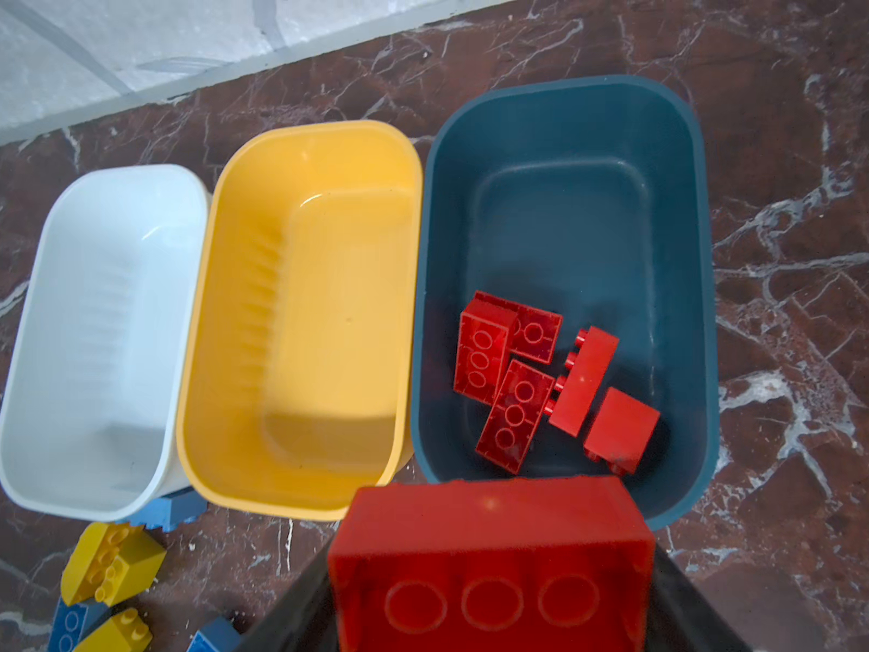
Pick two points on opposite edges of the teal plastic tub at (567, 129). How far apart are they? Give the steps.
Real span ≈ 16.5 cm
Opposite edges: (417, 294), (714, 306)
Span in pixels = √((714 - 417)² + (306 - 294)²) = 297 px
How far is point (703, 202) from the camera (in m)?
0.200
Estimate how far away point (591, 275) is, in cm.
26.9
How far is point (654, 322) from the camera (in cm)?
25.3
